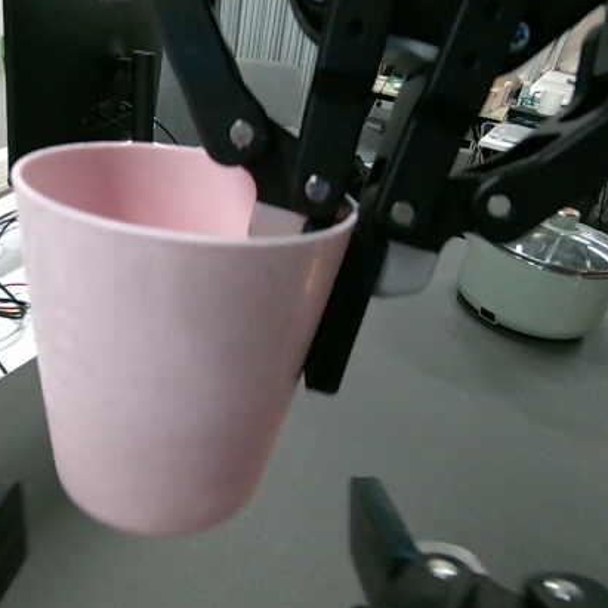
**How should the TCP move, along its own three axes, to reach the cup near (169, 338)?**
0.1 inches left, 2.3 inches up, 1.3 inches back.

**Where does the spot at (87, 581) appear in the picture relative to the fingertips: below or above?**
Below.

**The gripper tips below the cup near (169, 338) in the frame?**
Yes.

